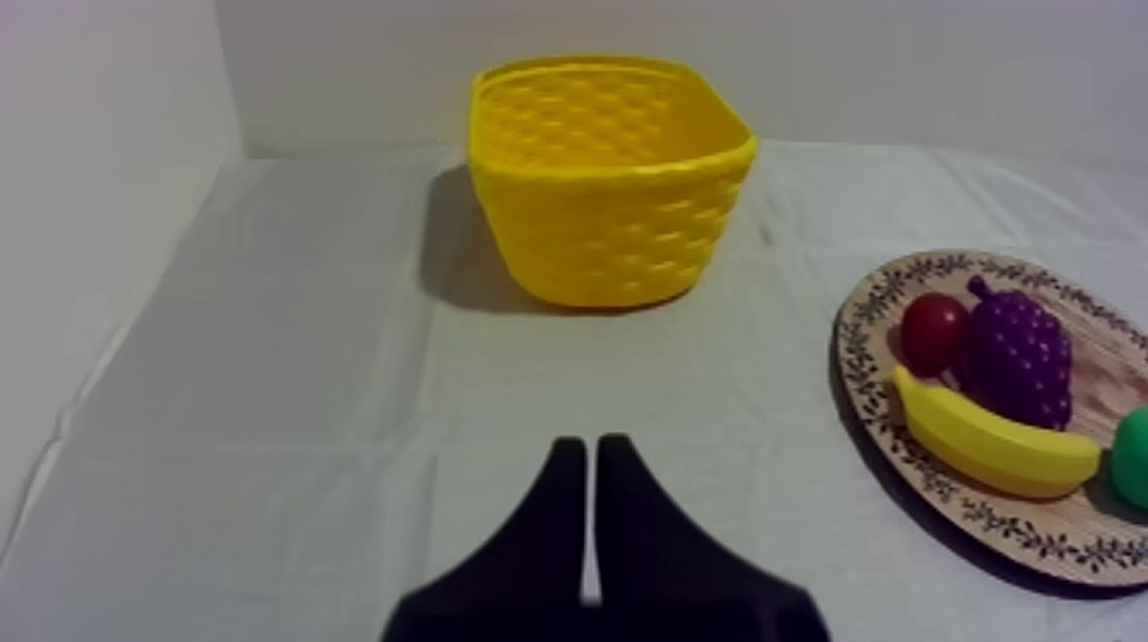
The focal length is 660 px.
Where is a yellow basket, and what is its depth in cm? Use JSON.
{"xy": [612, 147], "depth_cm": 59.3}
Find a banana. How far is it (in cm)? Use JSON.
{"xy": [1025, 460], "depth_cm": 29.7}
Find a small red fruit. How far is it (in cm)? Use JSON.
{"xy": [935, 321], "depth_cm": 38.6}
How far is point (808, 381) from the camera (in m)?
0.40
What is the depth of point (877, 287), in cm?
45.9
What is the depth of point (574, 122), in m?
0.58
